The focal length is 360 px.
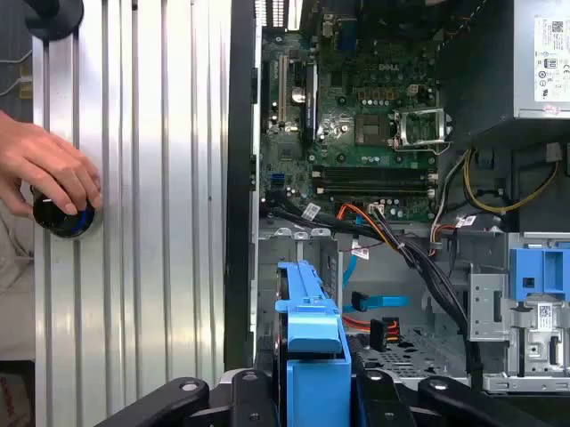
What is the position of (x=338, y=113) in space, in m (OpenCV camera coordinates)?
(0.073, -0.135, 0.459)

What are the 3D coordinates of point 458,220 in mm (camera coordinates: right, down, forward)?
(233, 4, 468)

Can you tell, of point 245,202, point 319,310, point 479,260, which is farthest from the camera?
point 479,260

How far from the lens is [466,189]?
1.428 ft

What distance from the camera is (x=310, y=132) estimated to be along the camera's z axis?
389 millimetres

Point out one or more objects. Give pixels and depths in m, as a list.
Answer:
- drive (311, 329): 0.115 m
- round black knob (62, 218): 0.420 m

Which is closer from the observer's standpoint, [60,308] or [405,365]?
[405,365]

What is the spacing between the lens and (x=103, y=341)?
18.34 inches

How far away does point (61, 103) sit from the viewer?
47.1 centimetres

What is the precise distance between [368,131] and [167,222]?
29.1 cm

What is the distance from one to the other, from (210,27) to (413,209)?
36.7cm

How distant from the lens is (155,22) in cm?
47.5

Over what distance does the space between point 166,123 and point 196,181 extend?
0.291 feet

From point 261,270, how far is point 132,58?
0.335 meters

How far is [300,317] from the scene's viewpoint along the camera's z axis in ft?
0.397

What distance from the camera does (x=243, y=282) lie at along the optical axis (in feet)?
0.972

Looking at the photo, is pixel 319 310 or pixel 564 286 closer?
pixel 319 310

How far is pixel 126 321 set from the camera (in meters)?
0.466
